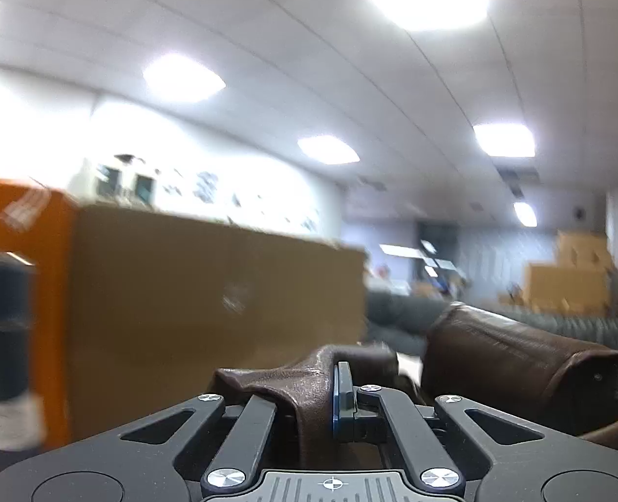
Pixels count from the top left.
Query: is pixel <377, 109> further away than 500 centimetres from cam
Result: no
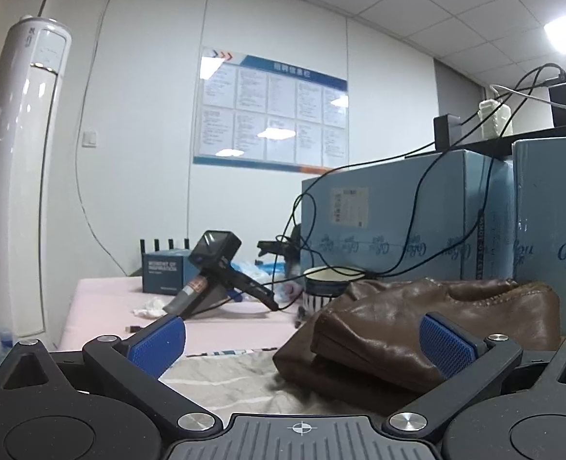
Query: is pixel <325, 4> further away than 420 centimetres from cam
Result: no
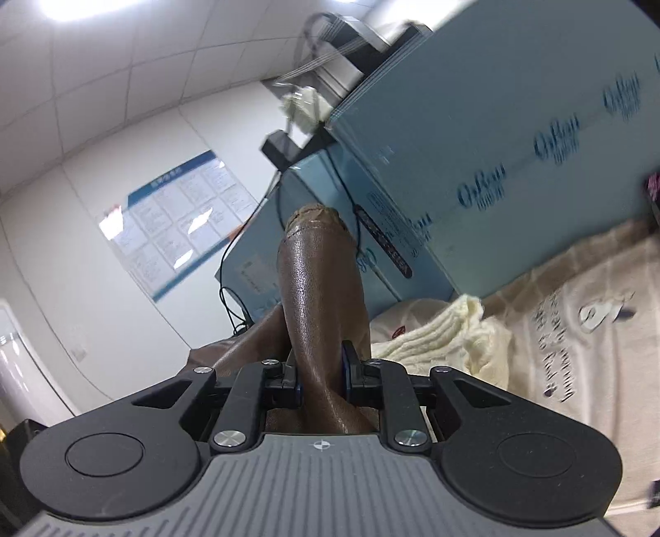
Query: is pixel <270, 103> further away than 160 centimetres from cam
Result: yes
